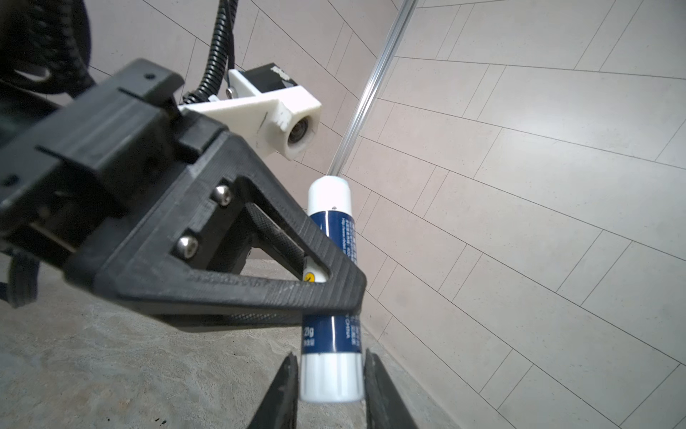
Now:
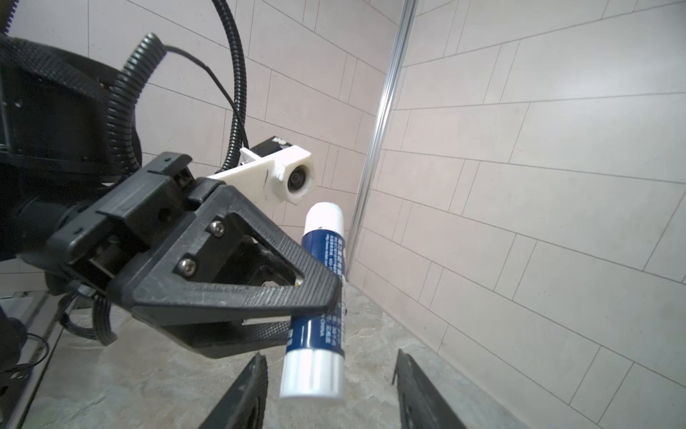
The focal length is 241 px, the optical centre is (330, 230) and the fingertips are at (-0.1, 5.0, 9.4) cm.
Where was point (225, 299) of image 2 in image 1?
[242, 294]
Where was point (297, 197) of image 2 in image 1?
[293, 152]
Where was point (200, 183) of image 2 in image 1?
[195, 122]
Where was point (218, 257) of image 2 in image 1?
[219, 231]
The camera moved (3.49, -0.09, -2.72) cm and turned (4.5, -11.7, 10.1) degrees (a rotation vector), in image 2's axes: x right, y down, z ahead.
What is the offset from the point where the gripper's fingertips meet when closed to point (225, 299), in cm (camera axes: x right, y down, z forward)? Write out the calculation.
Same point in image 1: (242, 294)
Lens distortion: small
Corrected for the turn = (242, 294) rotated by (-4.5, 11.7, -10.1) degrees = (307, 321)
Disparity in x = 307 - 225 = 82 px
Pixels from centre = 307 - 330 = -23 px
Depth = (focal length · move right - pixels from centre · move ahead) / disparity = (241 · 3.49 - (-23) · (-2.72)) / 82 = (841.09 - 62.56) / 82 = 778.53 / 82 = 9.5 cm
Right of the camera ≈ -4.1 cm
Down from the camera ≈ 2.5 cm
Offset = (right, down, depth) - fingertips = (-4.1, 2.5, 9.5) - (-0.1, 5.0, 9.4) = (-4.0, -2.5, 0.1) cm
Would closing now pinch that exact spot? no
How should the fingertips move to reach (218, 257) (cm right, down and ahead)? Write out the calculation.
Same point in image 1: (219, 231)
Lens distortion: small
Corrected for the turn = (219, 231) rotated by (-4.5, 11.7, -10.1) degrees = (277, 263)
Disparity in x = 277 - 218 = 59 px
Pixels from centre = 277 - 330 = -53 px
Depth = (focal length · move right - pixels from centre · move ahead) / disparity = (241 · 3.49 - (-53) · (-2.72)) / 59 = (841.09 - 144.16) / 59 = 696.93 / 59 = 11.8 cm
Right of the camera = (x - centre x) · depth / focal length = (218 - 330) · 11.8 / 241 = -5.5 cm
Down from the camera = (y - centre y) · depth / focal length = (257 - 230) · 11.8 / 241 = 1.3 cm
Offset = (right, down, depth) - fingertips = (-5.5, 1.3, 11.8) - (-0.1, 5.0, 9.4) = (-5.4, -3.7, 2.4) cm
Would closing now pinch that exact spot? no
